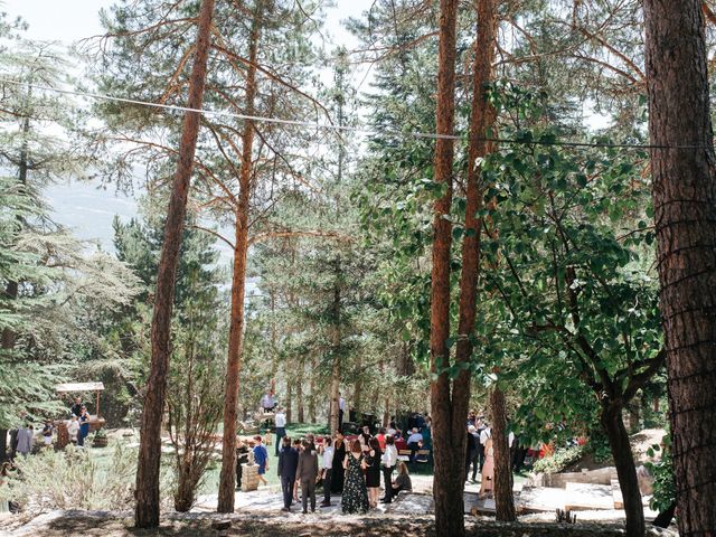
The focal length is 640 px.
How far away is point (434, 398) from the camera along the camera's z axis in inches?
274

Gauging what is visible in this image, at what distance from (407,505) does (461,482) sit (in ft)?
17.4

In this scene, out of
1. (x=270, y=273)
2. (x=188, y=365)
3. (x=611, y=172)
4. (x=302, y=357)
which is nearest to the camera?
(x=611, y=172)

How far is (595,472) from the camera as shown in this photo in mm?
15023

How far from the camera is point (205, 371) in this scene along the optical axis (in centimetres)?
983

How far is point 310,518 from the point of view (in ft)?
28.0

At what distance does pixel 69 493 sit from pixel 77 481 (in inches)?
8.2

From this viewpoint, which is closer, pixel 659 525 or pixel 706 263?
pixel 706 263

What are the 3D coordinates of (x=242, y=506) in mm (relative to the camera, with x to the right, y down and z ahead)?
(-2368, 4861, 13180)

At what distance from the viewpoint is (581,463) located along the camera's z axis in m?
17.0

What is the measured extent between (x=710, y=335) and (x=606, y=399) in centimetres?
329

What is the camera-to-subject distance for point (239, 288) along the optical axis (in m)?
12.2

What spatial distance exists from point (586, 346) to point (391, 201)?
2946 mm

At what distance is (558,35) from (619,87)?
5.55 feet

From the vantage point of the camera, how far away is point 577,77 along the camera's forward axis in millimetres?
9125

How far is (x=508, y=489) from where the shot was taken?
31.3ft

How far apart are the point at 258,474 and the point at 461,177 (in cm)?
1045

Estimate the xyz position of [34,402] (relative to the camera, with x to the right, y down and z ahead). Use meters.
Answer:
(-7.24, 2.99, 14.41)

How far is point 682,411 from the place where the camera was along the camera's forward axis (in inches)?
134

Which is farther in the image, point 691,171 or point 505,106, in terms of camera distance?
point 505,106

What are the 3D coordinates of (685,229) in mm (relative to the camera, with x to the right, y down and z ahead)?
(1829, -216, 3602)

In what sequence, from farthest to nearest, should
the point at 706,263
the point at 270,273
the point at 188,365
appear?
the point at 270,273
the point at 188,365
the point at 706,263

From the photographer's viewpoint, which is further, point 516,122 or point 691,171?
point 516,122
